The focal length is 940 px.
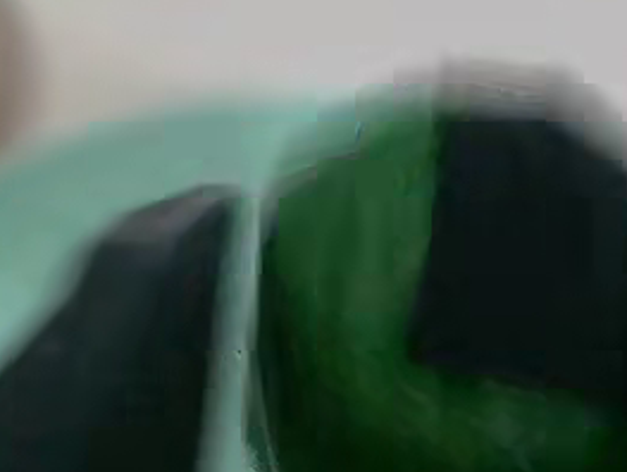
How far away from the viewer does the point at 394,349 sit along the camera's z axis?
78 mm

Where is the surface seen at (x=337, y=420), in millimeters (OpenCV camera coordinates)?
(2, 15, 81)

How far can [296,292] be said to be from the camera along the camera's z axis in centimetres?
8.6

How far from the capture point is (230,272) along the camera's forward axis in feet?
0.302

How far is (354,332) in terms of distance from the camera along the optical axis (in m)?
0.080

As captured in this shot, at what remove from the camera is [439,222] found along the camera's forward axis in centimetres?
8.3

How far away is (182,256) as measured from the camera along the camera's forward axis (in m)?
0.081

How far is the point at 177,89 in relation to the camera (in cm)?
24.2

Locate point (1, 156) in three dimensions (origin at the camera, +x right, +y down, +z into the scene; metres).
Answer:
(-0.071, -0.019, 0.219)

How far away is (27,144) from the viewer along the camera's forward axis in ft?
0.731

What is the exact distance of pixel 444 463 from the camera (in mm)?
77

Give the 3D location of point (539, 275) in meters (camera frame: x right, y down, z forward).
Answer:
(0.019, 0.003, 0.080)
